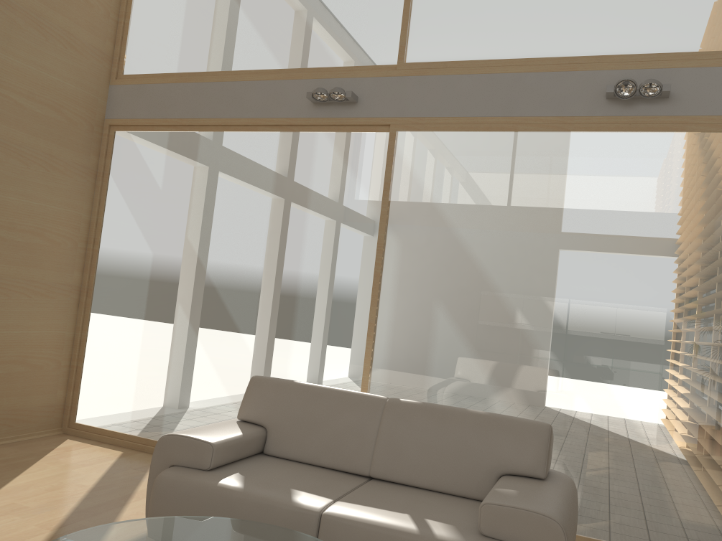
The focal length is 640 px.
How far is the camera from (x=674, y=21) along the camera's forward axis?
3.93 meters

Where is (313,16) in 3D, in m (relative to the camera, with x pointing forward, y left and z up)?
(4.90, 0.36, 1.95)

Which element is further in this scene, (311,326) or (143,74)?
(143,74)

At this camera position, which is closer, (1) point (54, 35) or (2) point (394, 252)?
(2) point (394, 252)

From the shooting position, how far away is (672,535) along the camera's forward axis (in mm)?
3672

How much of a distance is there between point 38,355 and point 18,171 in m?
1.45

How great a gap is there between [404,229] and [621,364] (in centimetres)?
165

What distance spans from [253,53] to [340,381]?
266cm

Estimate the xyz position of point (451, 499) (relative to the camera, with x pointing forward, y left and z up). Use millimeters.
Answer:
(3165, -450, -1137)

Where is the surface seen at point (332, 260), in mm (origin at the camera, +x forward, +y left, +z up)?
(4643, 209, 76)

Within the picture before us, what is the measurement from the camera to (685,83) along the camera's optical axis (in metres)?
3.88

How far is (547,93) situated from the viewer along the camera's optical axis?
13.7 ft

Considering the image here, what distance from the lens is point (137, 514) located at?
367 centimetres

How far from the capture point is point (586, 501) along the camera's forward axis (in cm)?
386

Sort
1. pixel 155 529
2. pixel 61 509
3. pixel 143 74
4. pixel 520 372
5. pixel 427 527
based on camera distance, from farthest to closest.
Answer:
pixel 143 74
pixel 520 372
pixel 61 509
pixel 427 527
pixel 155 529

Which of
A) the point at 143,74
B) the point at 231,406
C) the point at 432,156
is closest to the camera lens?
the point at 432,156

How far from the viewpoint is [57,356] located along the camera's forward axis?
17.3ft

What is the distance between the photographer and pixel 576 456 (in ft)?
12.8

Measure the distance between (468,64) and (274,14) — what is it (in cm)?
168

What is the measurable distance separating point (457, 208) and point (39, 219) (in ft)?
10.6

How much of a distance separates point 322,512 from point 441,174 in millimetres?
2437

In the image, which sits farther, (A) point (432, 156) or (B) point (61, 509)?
(A) point (432, 156)

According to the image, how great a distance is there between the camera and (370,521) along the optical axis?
2747 mm
